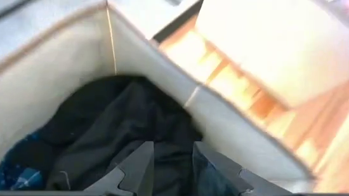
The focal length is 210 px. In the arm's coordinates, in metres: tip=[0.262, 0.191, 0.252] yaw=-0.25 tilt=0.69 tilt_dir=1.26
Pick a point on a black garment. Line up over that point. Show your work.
Black garment: at (124, 120)
Going straight down, the gripper lands at: (161, 171)
Offset right in the picture ≈ -0.043 m
Offset up in the picture ≈ 0.059 m
Picture right, in the arm's axes = (cos(yaw), sin(yaw)) = (cos(-0.25), sin(-0.25)) = (0.969, -0.247)
Picture up, in the arm's axes = (-sin(yaw), cos(yaw)) = (0.247, 0.969)
Move = offset right × picture right + offset up × picture up = -0.043 × (0.969, -0.247) + 0.059 × (0.247, 0.969) = (-0.027, 0.068) m
Target = tip + move = (0.262, 0.191) + (-0.027, 0.068) = (0.235, 0.259) m
Distance to move = √((-0.027)² + 0.068²) = 0.073 m
Lined up already (within 0.02 m)? 0.073 ≥ 0.02, so no
